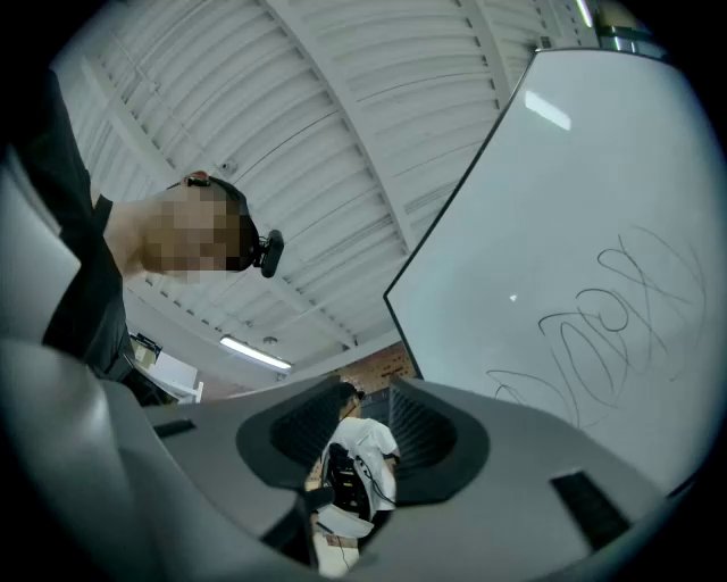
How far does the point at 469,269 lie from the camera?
1.381 feet

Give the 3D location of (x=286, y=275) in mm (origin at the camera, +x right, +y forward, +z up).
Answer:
(-929, 2026, 177)

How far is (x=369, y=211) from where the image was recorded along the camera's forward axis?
1.742 m

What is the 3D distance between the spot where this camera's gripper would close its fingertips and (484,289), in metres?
0.412

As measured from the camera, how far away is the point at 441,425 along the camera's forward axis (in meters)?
0.057

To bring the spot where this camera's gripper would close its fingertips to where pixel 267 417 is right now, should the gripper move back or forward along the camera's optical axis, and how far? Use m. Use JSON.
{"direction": "back", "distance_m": 0.054}

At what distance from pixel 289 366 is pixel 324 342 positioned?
30.47 inches

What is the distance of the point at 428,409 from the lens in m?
0.065

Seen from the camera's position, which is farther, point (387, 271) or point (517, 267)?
point (387, 271)

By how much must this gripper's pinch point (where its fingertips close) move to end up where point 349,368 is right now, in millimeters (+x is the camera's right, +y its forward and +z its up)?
(-221, 2902, -1412)

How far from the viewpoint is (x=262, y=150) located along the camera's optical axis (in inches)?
43.58

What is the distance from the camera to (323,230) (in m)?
1.761

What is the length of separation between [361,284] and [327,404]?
2.334 meters

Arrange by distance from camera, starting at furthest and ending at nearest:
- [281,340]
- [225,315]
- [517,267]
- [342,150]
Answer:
1. [281,340]
2. [225,315]
3. [342,150]
4. [517,267]

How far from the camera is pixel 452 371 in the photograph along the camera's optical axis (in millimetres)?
400

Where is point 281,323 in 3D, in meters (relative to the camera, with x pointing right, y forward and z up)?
(-1.238, 2.471, -0.515)

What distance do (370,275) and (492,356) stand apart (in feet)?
6.661

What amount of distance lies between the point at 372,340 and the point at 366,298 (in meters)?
1.022

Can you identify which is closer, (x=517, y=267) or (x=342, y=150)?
(x=517, y=267)

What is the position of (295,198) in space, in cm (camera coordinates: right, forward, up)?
(-62.8, 146.9, 87.6)

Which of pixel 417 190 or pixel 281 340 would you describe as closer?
pixel 417 190

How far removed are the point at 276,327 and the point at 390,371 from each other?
1973 mm

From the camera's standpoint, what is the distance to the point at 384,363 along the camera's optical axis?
283.4 centimetres

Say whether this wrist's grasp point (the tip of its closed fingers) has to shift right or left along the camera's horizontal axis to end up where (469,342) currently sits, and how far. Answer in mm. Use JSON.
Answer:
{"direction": "right", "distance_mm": 277}

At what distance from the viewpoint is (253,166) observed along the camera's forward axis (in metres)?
1.171

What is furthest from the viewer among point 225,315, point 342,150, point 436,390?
point 225,315

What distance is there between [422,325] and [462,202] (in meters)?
0.424
